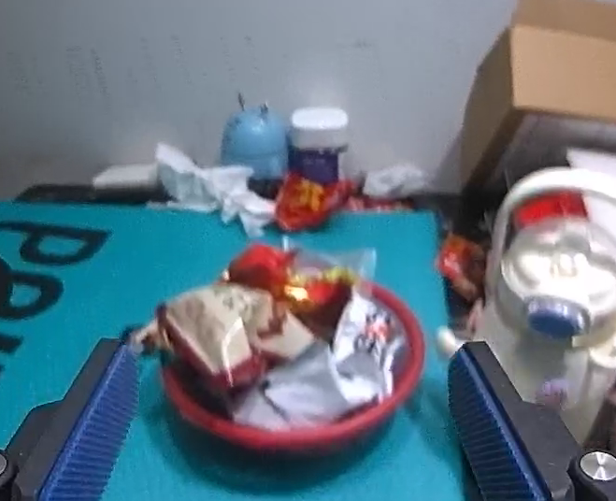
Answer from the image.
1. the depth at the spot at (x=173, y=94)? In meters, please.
0.717
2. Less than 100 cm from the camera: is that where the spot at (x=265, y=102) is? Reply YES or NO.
YES
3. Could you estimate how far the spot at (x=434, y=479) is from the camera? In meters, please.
0.347
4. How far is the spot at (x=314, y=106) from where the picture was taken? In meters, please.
0.703
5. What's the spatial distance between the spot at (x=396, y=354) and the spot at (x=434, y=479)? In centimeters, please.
8.9
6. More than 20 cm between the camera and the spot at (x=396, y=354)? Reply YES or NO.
YES
